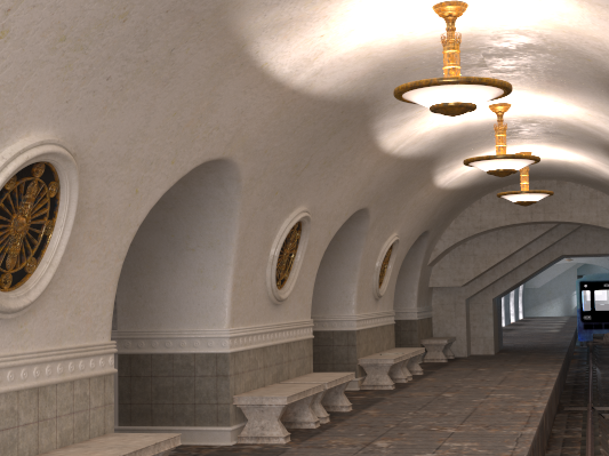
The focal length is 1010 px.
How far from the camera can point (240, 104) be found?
8.90m

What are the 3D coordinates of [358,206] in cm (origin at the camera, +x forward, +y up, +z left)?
(1478, 32, -79)

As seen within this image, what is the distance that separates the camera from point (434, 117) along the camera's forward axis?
13.2 m

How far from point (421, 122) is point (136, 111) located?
637 centimetres

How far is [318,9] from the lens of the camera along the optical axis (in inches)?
316

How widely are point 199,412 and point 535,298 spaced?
5036cm

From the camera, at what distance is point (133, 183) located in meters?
8.09

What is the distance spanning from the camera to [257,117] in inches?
371

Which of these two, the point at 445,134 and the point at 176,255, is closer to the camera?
the point at 176,255

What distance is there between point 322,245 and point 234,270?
325 centimetres

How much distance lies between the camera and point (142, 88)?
7.35m

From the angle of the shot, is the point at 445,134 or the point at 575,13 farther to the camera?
the point at 445,134

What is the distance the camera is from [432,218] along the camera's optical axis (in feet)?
67.4

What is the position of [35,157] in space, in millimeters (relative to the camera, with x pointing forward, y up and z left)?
(6518, 450, 1697)

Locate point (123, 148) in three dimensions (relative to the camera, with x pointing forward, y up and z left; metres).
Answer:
(7.67, 0.60, 1.35)

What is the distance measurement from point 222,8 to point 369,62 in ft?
9.61

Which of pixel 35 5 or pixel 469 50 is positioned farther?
pixel 469 50

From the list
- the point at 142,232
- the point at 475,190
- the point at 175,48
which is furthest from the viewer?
the point at 475,190

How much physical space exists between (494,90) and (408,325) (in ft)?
47.7

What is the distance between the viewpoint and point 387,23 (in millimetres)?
8883

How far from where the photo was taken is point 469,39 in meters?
9.76

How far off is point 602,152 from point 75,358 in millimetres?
10515

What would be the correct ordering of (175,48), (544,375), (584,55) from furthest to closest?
(544,375) → (584,55) → (175,48)
